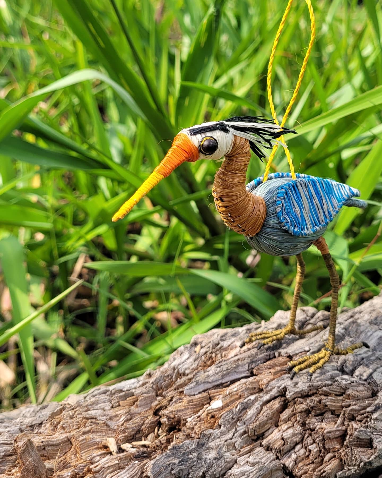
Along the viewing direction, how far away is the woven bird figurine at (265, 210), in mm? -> roughly 265 mm
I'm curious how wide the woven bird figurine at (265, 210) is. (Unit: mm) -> roughly 107 mm
